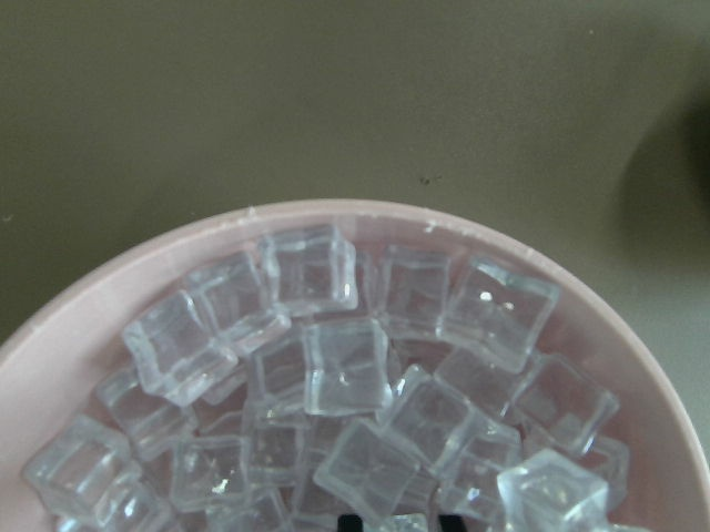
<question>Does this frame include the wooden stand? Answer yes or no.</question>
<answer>no</answer>
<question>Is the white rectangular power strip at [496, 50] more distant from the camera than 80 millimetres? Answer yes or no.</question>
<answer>not in frame</answer>
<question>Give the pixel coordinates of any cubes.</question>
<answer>[345, 367]</answer>
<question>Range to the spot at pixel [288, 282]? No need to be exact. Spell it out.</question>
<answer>one hundred thirty-eight millimetres</answer>
